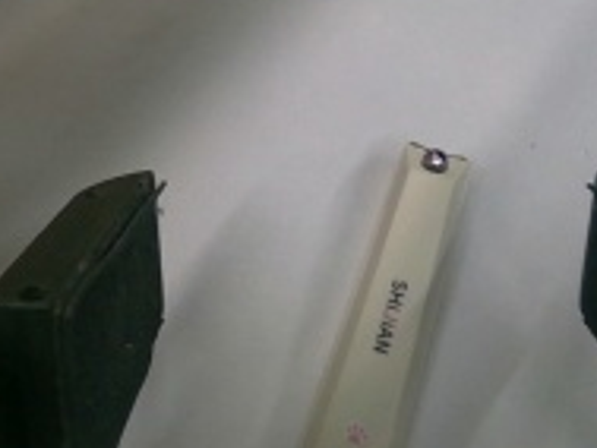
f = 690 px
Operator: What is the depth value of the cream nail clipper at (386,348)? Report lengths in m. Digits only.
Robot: 0.107
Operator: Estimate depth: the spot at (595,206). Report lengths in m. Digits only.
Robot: 0.092
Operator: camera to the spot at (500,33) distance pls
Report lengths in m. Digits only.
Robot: 0.145
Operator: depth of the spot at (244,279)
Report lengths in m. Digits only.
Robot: 0.121
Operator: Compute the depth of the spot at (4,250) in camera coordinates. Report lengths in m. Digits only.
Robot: 0.123
